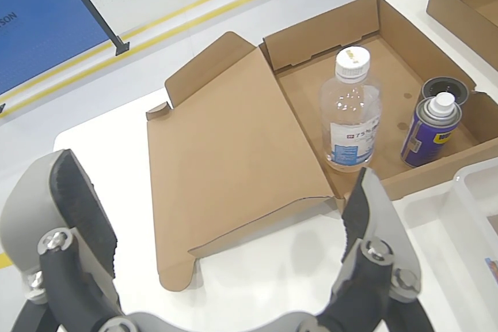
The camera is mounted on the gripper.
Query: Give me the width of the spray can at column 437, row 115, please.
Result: Somewhere near 0.045 meters.
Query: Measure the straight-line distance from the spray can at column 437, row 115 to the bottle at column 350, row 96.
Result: I get 0.099 meters.
